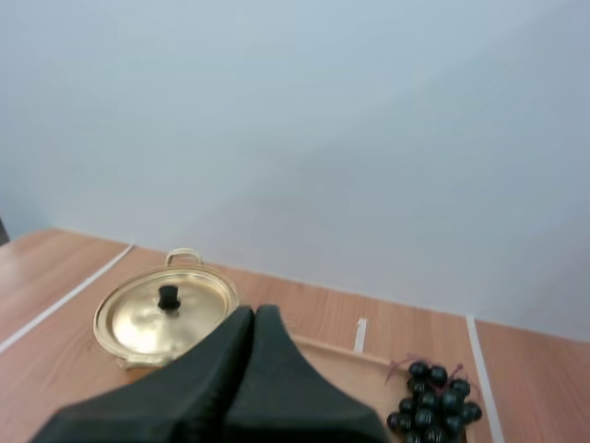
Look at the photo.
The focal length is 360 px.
How far does the camera sit from point x=192, y=166, in m? No need to be exact.
0.58 m
Distance from camera to point x=63, y=285: does it exceed 0.27 m? (yes/no)
yes
I'd like the distance from the camera to point x=362, y=218. Give it in m. No need to be exact.
0.54 m
What's the range from the camera to point x=244, y=61, in m? No need to be exact.
0.48 m
Has point x=37, y=308 got more than 0.41 m of space between it and the camera? (yes/no)
yes
what depth is point x=523, y=255 at
Give it in m. No need to be exact.
0.50 m
Point x=192, y=166 to point x=63, y=285, how far, in m? No need to be exact.
0.29 m
